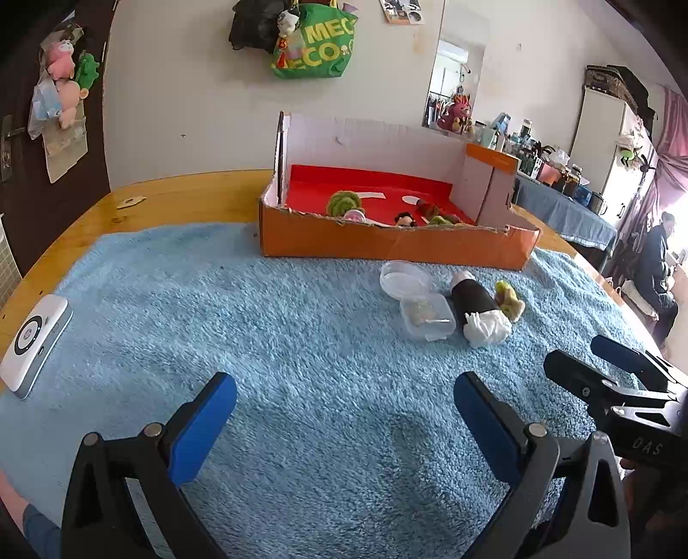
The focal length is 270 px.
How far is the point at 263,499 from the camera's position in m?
0.083

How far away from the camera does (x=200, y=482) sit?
0.081 meters

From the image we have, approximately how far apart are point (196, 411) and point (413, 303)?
14.7 cm

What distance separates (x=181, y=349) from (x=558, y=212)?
1.321 m

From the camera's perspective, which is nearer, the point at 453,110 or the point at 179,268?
the point at 179,268

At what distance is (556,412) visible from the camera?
0.125 m

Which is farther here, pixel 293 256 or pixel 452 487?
pixel 293 256

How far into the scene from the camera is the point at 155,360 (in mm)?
121

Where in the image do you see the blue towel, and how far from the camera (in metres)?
(258, 323), 0.156 metres

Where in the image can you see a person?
(658, 275)

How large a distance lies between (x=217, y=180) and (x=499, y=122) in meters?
1.569

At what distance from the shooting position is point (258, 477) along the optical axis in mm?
90

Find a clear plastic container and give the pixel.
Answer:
(426, 319)

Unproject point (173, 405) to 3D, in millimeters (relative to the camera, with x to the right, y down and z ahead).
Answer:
(-86, 55, 105)

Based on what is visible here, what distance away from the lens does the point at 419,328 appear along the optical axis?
161mm

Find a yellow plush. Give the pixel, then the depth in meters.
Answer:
[510,299], 0.182 meters

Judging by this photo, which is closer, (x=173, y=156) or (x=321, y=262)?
(x=321, y=262)

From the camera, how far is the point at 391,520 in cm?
8.2

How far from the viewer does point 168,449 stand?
5.4 cm

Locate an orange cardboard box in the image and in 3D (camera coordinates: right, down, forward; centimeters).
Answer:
(396, 247), at (4.3, -3.9, 21.1)

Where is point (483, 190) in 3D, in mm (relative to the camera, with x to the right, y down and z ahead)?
(201, -151, 322)

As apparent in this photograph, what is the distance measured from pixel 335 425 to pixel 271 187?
0.195 metres
